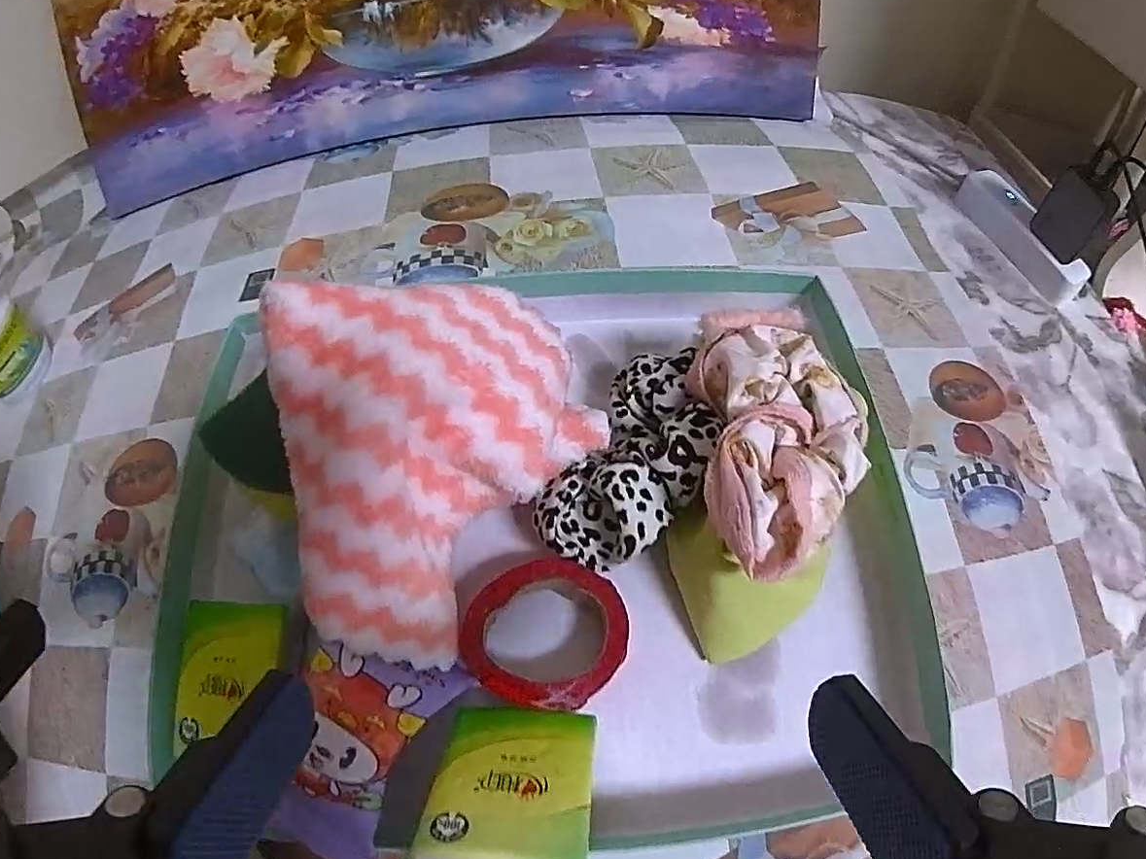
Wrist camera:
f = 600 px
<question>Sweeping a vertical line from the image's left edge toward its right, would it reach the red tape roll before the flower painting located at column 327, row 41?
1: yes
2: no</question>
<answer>2: no</answer>
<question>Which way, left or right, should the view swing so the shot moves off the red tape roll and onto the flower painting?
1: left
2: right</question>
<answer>1: left</answer>
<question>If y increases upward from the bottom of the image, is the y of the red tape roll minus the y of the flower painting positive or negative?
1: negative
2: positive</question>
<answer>1: negative</answer>
